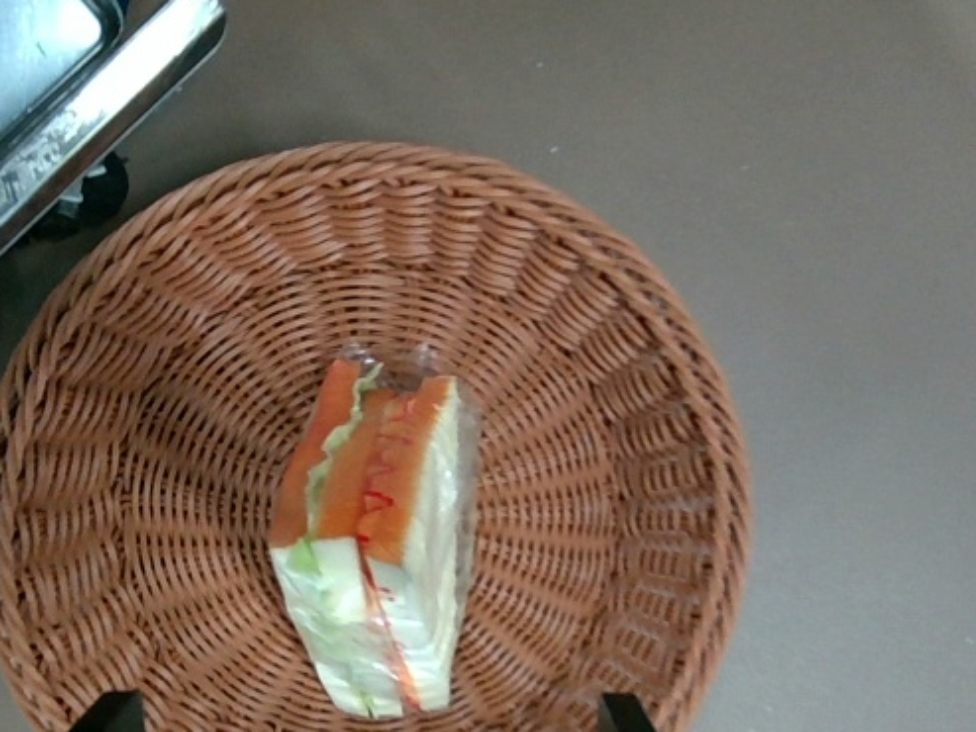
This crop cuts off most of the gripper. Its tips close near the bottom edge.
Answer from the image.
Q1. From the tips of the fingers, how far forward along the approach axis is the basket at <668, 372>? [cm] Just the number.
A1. 14.5

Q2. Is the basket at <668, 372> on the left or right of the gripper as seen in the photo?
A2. right

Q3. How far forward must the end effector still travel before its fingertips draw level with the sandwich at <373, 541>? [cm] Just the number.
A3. 5.3

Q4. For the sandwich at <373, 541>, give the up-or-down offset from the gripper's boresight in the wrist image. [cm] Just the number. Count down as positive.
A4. -2.2

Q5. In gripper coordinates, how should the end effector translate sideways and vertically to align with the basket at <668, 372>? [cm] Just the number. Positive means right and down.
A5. [10.3, -6.3]

